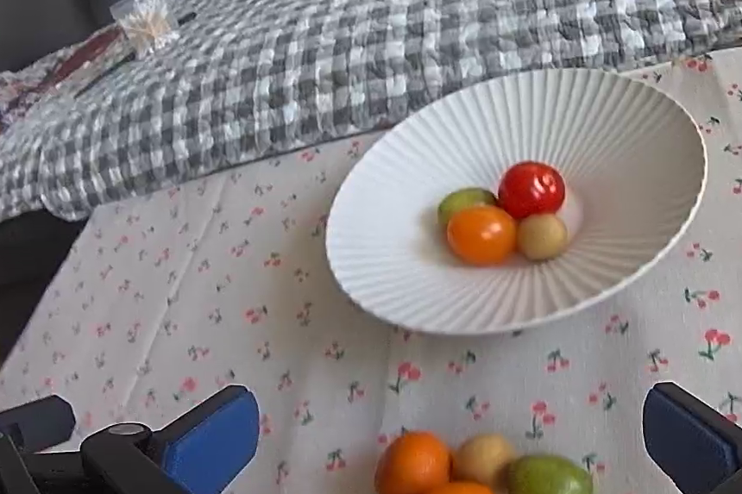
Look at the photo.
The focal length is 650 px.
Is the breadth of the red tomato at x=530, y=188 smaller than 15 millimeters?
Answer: Nope.
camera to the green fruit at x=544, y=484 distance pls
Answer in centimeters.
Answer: About 23.4 centimeters.
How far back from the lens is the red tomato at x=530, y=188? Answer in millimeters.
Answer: Around 343 millimeters.
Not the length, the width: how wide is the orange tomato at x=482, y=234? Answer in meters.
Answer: Somewhere near 0.037 meters.
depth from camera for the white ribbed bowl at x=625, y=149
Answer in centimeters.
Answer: 36.0 centimeters.
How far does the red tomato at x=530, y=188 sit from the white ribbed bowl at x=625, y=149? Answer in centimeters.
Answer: Looks like 6.6 centimeters.
